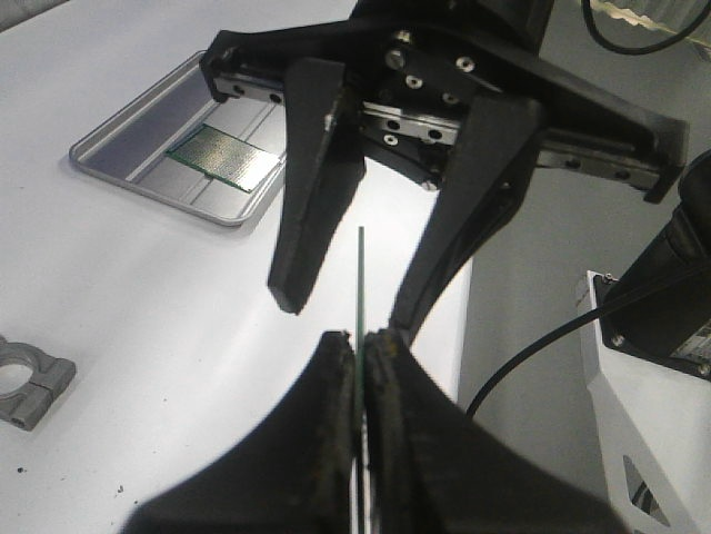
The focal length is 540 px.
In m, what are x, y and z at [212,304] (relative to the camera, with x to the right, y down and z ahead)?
(-0.095, 0.041, 0.363)

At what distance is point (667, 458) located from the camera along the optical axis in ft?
1.258

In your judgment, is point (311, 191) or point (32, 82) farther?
point (32, 82)

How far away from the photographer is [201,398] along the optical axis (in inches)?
12.35

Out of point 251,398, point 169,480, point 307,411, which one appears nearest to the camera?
point 307,411

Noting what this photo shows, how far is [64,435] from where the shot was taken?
11.03 inches

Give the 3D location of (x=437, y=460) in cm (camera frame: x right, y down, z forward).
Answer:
(1.0, 2.8, 7.1)

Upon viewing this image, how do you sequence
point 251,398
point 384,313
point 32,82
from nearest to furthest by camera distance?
point 251,398, point 384,313, point 32,82

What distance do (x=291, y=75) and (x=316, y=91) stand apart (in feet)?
0.044

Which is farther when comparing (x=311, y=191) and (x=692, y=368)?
(x=692, y=368)

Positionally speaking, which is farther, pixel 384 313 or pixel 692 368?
pixel 692 368

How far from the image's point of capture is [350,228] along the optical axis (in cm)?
45.3

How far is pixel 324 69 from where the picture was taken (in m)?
0.169

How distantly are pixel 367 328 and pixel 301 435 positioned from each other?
1.012ft

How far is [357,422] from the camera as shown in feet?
0.341

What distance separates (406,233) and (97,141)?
0.863 ft

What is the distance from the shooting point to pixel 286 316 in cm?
37.2

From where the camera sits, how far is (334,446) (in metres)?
0.076

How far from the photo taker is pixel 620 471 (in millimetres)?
417

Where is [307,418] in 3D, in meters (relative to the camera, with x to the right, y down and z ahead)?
(-0.007, 0.026, 0.082)

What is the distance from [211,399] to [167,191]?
0.181 metres

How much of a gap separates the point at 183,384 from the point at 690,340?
368 mm
